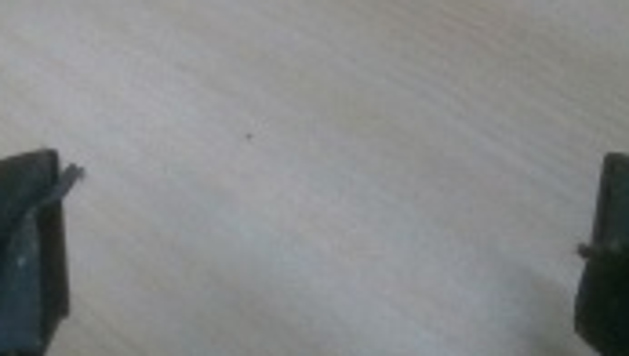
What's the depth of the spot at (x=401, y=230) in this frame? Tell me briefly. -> About 12.6 cm.
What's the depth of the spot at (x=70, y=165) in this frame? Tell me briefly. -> About 13.1 cm.
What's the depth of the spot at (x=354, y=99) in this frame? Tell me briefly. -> About 13.5 cm.
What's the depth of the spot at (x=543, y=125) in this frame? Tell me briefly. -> About 13.2 cm.
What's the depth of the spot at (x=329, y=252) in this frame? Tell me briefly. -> About 12.4 cm.
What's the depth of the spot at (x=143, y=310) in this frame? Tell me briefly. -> About 12.1 cm.
